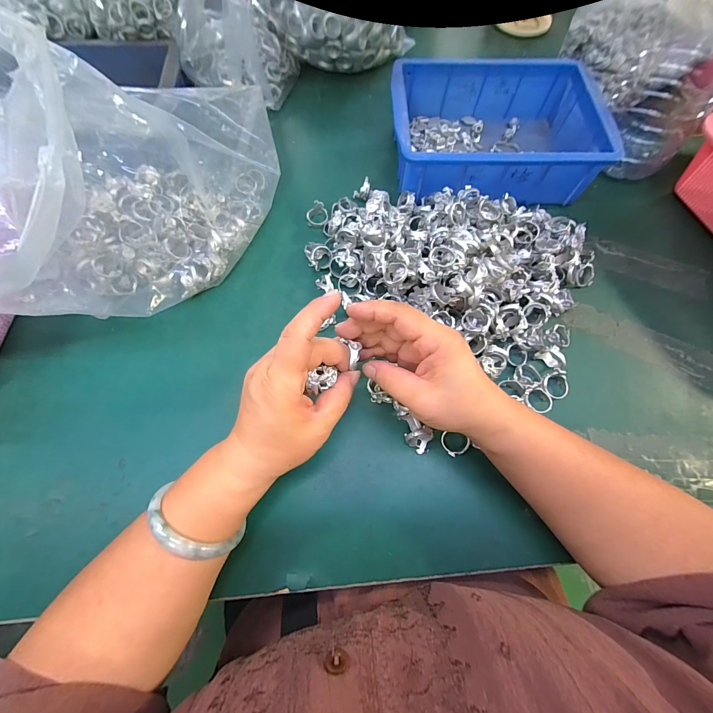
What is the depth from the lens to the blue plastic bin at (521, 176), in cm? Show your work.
Edges: (394, 133), (619, 133)
True size across the line of sight ≈ 28.3 cm
Apparent size = 619 - 394 = 225 px
Focal length ≈ 320 px
Depth = focal length · true size / apparent size = 320 · 28.3 / 225 = 40.2 cm
